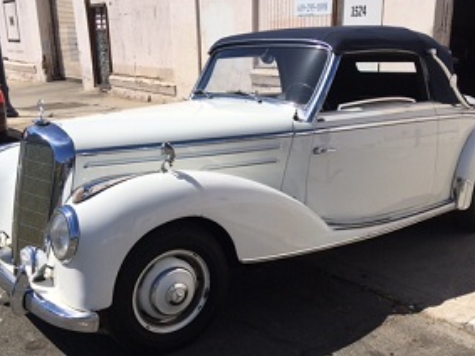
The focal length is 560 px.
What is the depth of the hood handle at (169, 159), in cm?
262.5
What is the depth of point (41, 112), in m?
2.808
